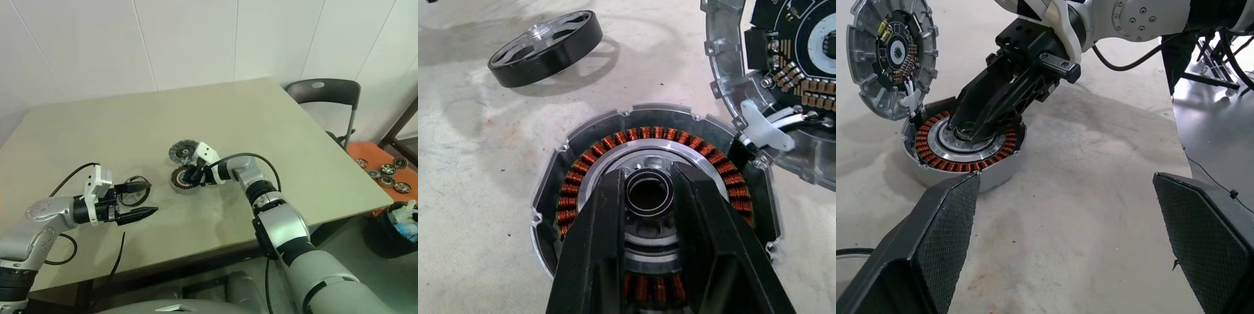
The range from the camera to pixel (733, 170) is 102 millimeters.
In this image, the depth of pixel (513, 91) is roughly 189 millimeters.
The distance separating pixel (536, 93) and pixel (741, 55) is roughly 142 millimeters.
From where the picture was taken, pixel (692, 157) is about 106 millimeters away.
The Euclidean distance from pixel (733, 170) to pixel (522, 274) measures 99 millimeters.
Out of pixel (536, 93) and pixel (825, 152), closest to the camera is pixel (825, 152).
